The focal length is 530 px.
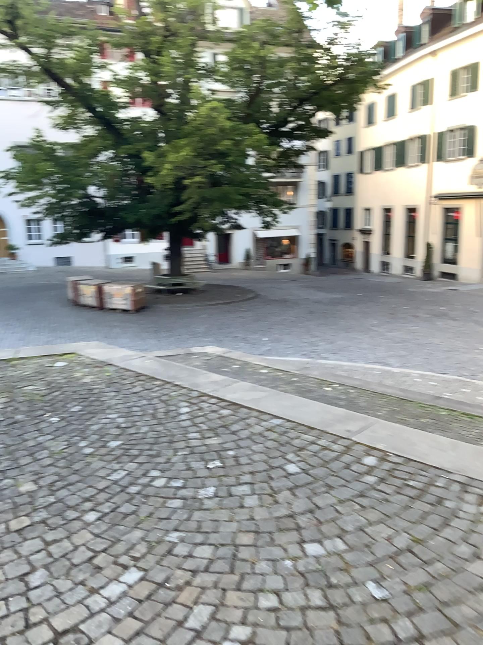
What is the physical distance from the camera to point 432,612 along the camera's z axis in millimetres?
1658

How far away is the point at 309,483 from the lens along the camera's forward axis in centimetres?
250

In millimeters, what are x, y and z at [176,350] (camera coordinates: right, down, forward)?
(-590, 319, 4895)

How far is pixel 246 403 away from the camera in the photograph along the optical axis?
3.46m

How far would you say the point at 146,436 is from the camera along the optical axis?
3080 millimetres

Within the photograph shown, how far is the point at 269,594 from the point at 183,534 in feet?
1.61

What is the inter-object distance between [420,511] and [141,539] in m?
1.16

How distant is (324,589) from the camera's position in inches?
70.4

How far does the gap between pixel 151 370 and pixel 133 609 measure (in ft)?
8.46

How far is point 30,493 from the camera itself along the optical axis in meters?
2.50

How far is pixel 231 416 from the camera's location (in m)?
3.32

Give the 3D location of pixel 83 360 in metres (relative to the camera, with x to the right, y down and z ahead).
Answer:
(-1.36, 0.39, 4.63)

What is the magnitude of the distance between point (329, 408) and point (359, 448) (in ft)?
1.85

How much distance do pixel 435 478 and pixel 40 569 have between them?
174 cm

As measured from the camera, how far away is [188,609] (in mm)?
1722

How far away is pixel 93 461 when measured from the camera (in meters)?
2.80

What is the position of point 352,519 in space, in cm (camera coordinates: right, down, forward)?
(46, 84, 220)

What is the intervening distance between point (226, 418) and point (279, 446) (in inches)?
19.6
